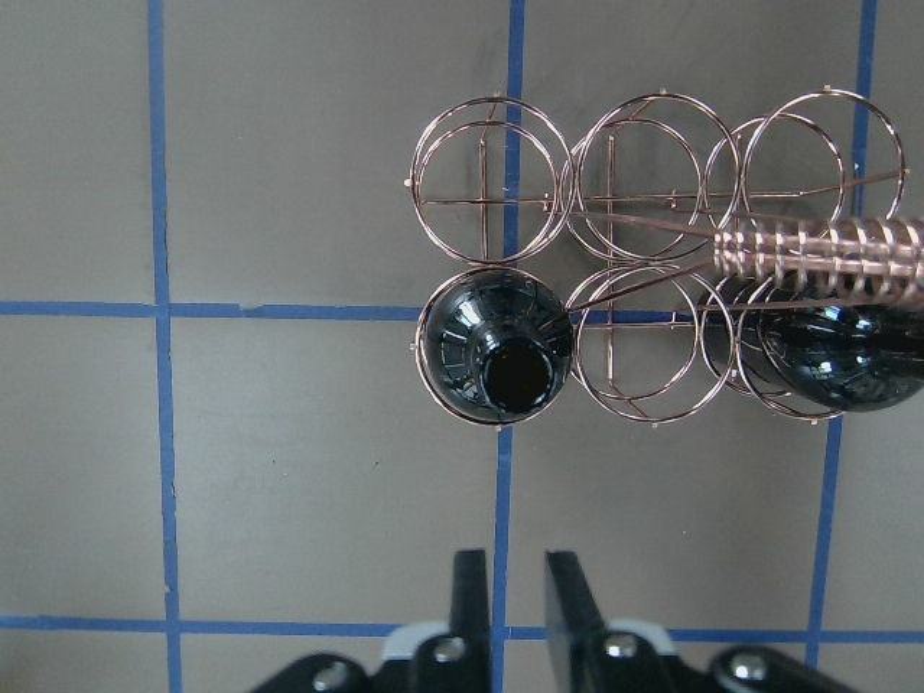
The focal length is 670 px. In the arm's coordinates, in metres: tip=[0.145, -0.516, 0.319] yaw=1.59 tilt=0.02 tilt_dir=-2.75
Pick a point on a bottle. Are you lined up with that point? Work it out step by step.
Bottle: pixel (501, 374)
Spot straight below the gripper: (487, 396)
Error right in the image ≈ 0.001 m
Error up in the image ≈ 0.046 m
Image right, in the arm's axes = (cos(yaw), sin(yaw)) = (cos(1.59), sin(1.59)) = (-0.019, 1.000)
Image up, in the arm's axes = (-sin(yaw), cos(yaw)) = (-1.000, -0.019)
Move = error right * image right + error up * image up = 0.001 * (-0.019, 1.000) + 0.046 * (-1.000, -0.019) = (-0.046, 0.000) m
New position = tip + move = (0.145, -0.516) + (-0.046, 0.000) = (0.099, -0.516) m
Length of the move = sqrt((-0.046)^2 + 0.000^2) = 0.046 m
Lined up (within 0.02 m)? 0.046 >= 0.02, so no
